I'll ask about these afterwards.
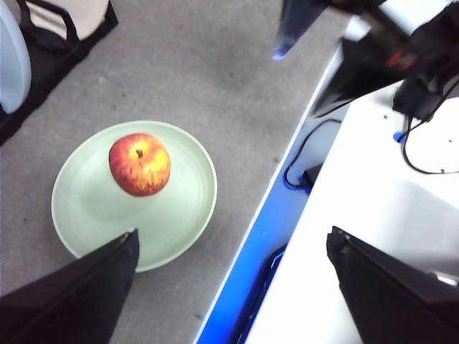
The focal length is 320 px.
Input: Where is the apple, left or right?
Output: left
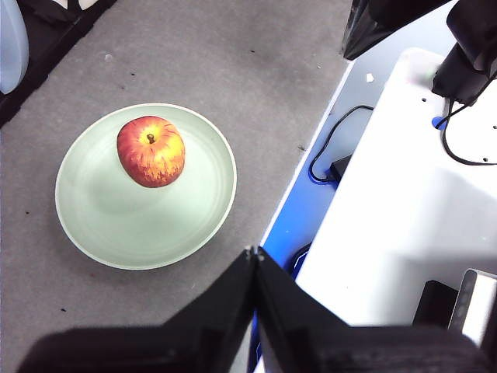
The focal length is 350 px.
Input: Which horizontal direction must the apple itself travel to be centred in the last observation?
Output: right
